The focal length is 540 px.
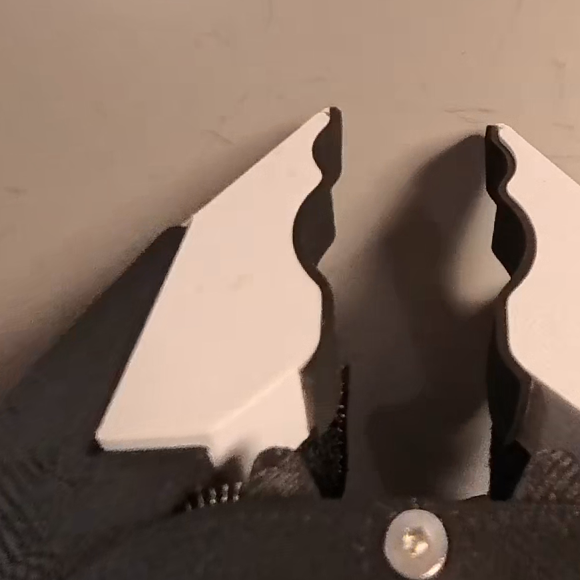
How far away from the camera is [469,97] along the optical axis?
0.145 meters

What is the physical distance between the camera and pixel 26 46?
0.195 meters

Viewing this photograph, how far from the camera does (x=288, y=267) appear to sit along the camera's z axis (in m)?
0.091

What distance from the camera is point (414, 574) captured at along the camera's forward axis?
0.205ft

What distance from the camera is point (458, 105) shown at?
0.479 feet

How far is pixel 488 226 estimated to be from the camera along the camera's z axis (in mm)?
142
